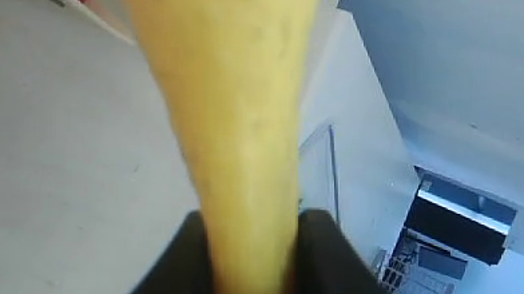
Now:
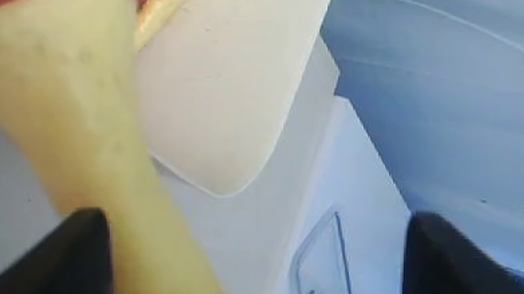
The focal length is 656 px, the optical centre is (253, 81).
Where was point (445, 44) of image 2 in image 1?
out of view
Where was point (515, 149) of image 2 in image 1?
[512, 75]
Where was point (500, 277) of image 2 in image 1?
on the gripper
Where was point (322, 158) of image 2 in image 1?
[321, 71]
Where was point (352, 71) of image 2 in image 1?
out of view
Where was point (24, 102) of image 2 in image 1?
moved
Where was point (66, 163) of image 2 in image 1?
moved
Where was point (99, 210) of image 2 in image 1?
on the gripper
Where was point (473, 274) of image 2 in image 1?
on the gripper
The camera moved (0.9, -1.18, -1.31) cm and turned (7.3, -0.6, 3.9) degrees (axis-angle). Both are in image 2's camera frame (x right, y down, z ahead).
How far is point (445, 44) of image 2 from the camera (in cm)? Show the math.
In image 1: out of view, so can't triangulate
Estimated depth ≈ 91.0 cm
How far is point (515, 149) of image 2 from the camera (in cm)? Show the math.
In image 1: (512, 75)
Lens distortion: small
Corrected for the turn = (512, 75) rotated by (-7.3, 0.6, -3.9) degrees = (523, 141)
Parallax in x = 523 - 515 = 8 px, too small to triangulate
Estimated depth ≈ 110.7 cm
